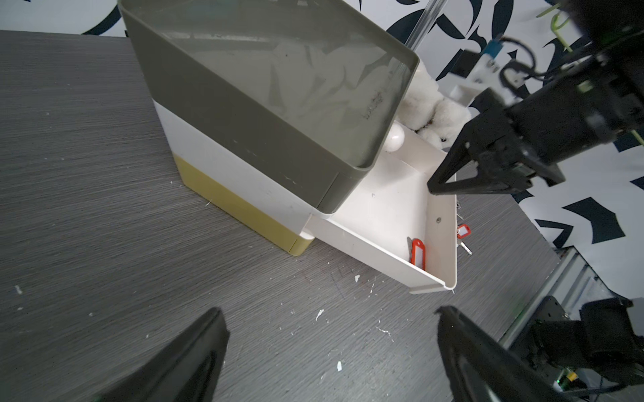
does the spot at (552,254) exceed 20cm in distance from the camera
yep
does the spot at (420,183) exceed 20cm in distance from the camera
yep
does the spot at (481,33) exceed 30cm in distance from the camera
yep
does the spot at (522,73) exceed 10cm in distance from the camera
yep
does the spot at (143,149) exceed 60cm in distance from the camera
nope
